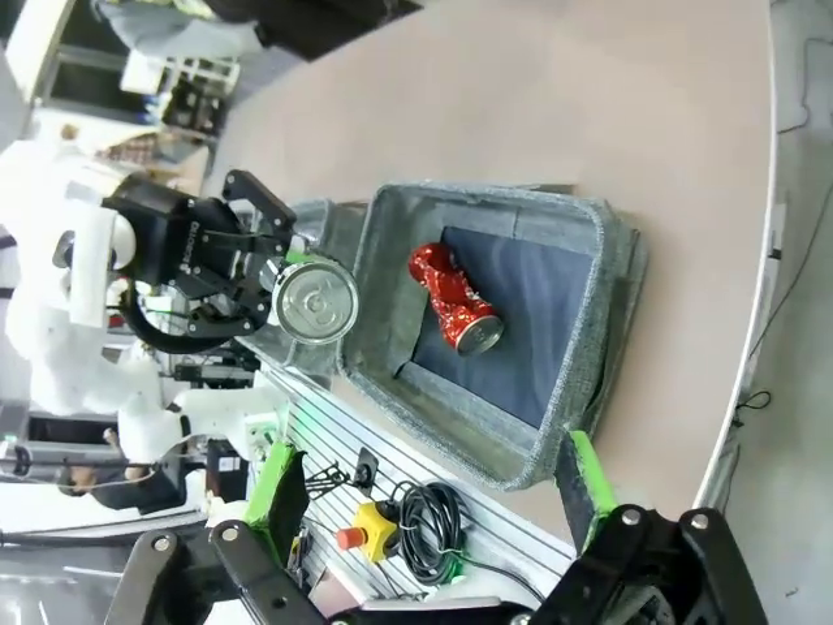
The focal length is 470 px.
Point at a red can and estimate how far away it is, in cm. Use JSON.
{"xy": [470, 322], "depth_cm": 42.5}
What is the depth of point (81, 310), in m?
0.253
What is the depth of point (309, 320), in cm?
30.7
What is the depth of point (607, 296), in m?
0.330
